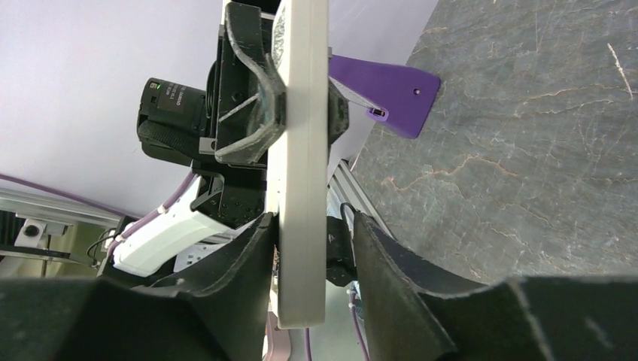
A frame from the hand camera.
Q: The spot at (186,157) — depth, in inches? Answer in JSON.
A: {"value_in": 11.6}
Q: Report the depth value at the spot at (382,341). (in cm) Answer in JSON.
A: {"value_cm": 7.9}
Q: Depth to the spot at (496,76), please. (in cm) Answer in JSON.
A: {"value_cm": 43.1}
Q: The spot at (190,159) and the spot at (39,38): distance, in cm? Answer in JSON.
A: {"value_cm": 46.9}
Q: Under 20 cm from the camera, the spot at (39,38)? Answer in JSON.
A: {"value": false}
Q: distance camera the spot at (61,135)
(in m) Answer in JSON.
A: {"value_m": 0.617}
